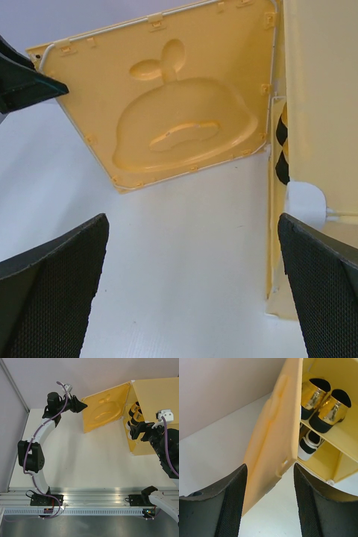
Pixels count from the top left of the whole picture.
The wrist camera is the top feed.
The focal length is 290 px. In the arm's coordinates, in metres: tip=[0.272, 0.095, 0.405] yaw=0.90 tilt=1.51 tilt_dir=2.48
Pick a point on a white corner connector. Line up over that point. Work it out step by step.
White corner connector: pixel (307, 203)
Going straight down, the gripper lands at: (232, 339)
Gap right in the picture ≈ 0.068 m
Gap up in the picture ≈ 0.023 m
Picture right, in the arm's axes = (cos(yaw), sin(yaw)) = (cos(0.90), sin(0.90)) = (0.622, 0.783)
Picture up, in the arm's axes = (-sin(yaw), cos(yaw)) = (-0.783, 0.622)
Move = gap right × picture right + gap up × picture up = 0.068 × (0.622, 0.783) + 0.023 × (-0.783, 0.622) = (0.024, 0.068) m
Goal = tip + move = (0.272, 0.095) + (0.024, 0.068) = (0.296, 0.163) m
Length of the move = √(0.024² + 0.068²) = 0.072 m
Lined up already (within 0.02 m)? 0.072 ≥ 0.02, so no
